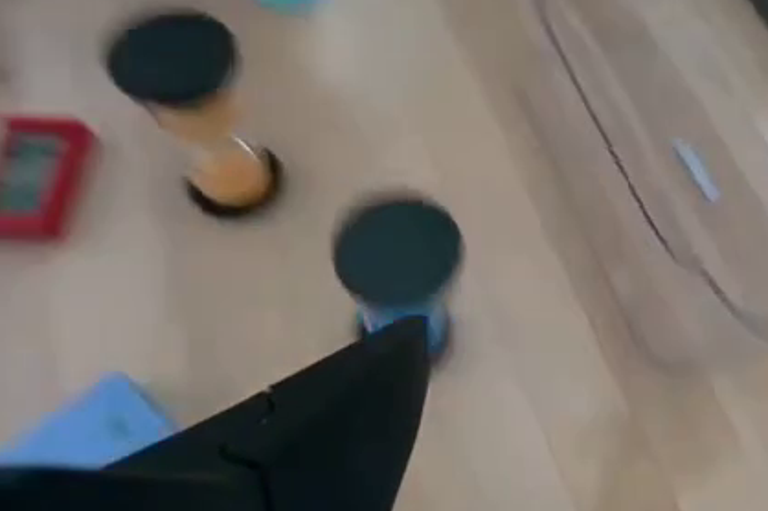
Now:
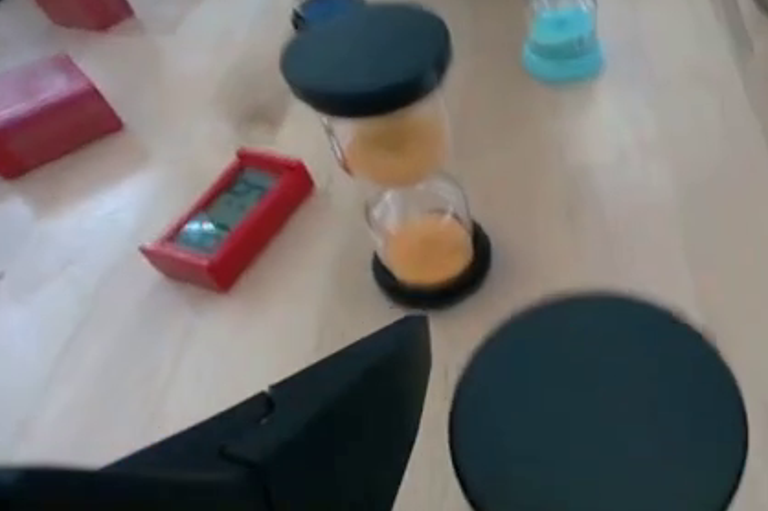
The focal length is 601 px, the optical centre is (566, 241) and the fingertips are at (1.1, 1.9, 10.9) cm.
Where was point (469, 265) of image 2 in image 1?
[270, 182]
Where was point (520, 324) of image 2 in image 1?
[355, 232]
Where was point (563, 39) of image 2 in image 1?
out of view
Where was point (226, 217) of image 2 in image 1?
[30, 181]
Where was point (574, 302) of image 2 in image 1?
[383, 209]
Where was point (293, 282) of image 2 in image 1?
[119, 219]
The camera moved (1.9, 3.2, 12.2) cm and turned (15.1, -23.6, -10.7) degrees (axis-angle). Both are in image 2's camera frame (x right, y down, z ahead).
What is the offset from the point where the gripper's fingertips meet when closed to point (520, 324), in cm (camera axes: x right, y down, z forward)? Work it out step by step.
In image 1: (355, 232)
Lens distortion: small
Without the rotation = (355, 232) rotated by (-15.1, 23.6, 10.7) degrees = (599, 375)
Shift in x = 599 - 520 = 79 px
Pixels from centre = 599 - 566 = 33 px
Depth = (focal length * move right - pixels from centre * move ahead) / shift = (601 * 1.9 - 33 * 12.2) / 79 = (1141.9 - 402.6) / 79 = 739.3 / 79 = 9.4 cm
Right of the camera = (x - centre x) * depth / focal length = (520 - 566) * 9.4 / 601 = -0.7 cm
Down from the camera = (y - centre y) * depth / focal length = (324 - 241) * 9.4 / 601 = 1.3 cm
From the fingertips = (right, down, depth) - fingertips = (-0.7, 1.3, 9.4) - (1.1, 1.9, 10.9) = (-1.8, -0.6, -1.5) cm
Is that point where the fingertips would close? maybe
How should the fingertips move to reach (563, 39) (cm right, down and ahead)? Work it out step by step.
In image 1: out of view, so can't triangulate
Estimated depth ~ 30.6 cm
Right of the camera = (x - centre x) * depth / focal length = (563 - 566) * 30.6 / 601 = -0.2 cm
Down from the camera = (y - centre y) * depth / focal length = (39 - 241) * 30.6 / 601 = -10.3 cm
From the fingertips = (right, down, depth) - fingertips = (-0.2, -10.3, 30.6) - (1.1, 1.9, 10.9) = (-1.3, -12.2, 19.7) cm
Is that point where the fingertips would close? no
